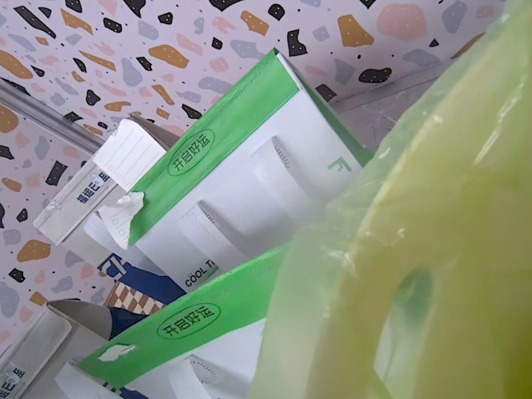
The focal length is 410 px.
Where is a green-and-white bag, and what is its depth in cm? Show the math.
Pixel: (250, 176)
Edges: (155, 263), (325, 104)
Apparent size = sqrt((325 - 155)**2 + (263 - 104)**2) = 233 px
Real size ~ 19.3 cm
Distance = focal length * real size / apparent size = 410 * 19.3 / 233 = 34.0 cm
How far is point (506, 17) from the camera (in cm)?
10.9
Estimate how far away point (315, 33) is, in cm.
54.3
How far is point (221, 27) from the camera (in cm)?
56.8
